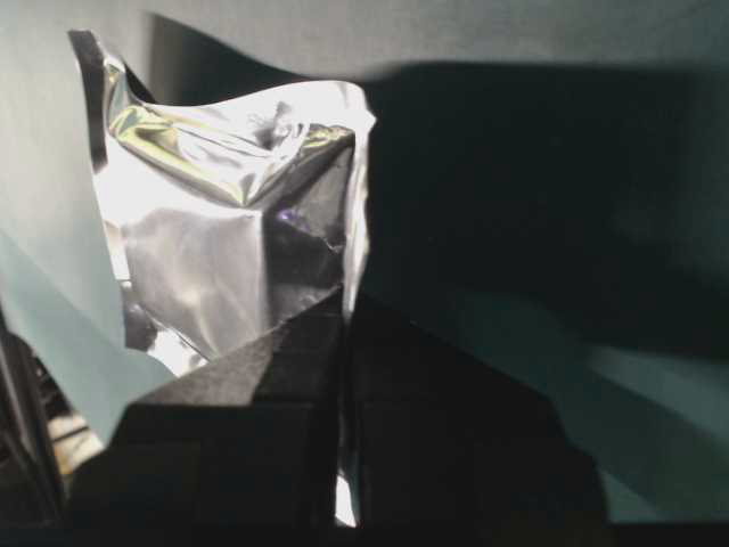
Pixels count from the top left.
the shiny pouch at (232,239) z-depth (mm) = 179
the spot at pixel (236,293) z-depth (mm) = 184
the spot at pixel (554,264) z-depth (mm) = 130
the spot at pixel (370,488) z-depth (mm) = 79
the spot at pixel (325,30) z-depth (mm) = 160
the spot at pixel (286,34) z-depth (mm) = 171
